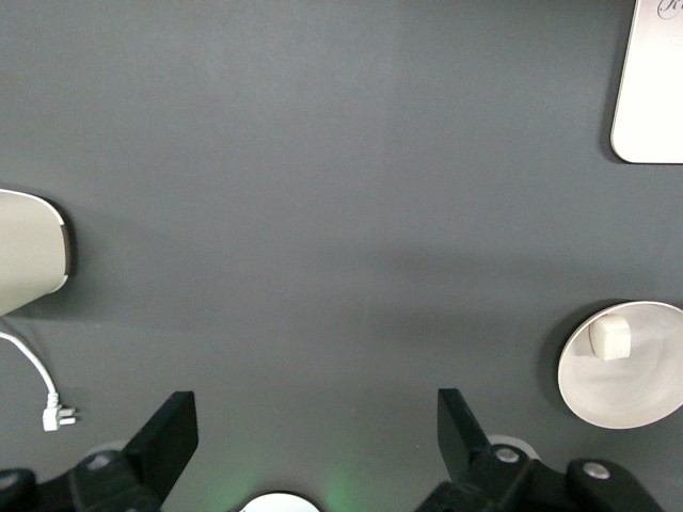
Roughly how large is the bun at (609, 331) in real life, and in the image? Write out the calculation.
True size: about 6.2 cm
Opposite edges: (607, 316), (614, 359)
Apparent size = sqrt((614 - 607)^2 + (359 - 316)^2) = 44 px
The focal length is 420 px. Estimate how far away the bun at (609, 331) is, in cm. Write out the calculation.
Distance from the camera = focal length * true size / apparent size = 420 * 6.2 / 44 = 59.2 cm
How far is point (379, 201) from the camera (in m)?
0.532
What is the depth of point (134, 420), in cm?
63.7
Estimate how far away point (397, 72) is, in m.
0.487
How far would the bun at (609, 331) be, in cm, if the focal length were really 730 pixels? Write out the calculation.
Distance from the camera = focal length * true size / apparent size = 730 * 6.2 / 44 = 102.9 cm
